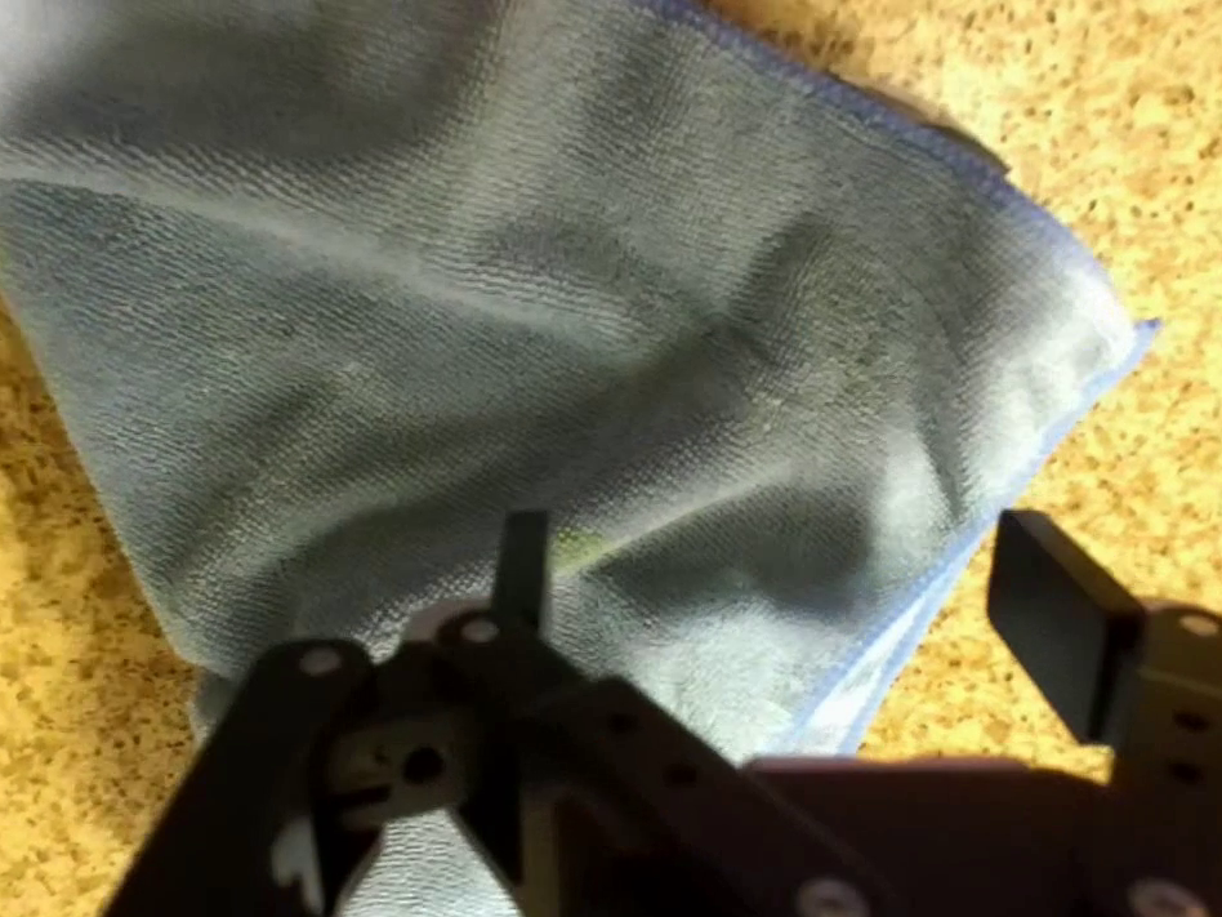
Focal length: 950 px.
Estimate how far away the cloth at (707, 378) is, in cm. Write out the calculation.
Actual size ≈ 26.0 cm
Edge pixels: (45, 378), (1118, 378)
Size in pixels = 1118 - 45 = 1073 px
Distance = focal length * actual size / size in pixels = 950 * 26.0 / 1073 = 23.0 cm
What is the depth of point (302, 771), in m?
0.092
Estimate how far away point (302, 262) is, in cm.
23.1
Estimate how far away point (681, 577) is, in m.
0.234
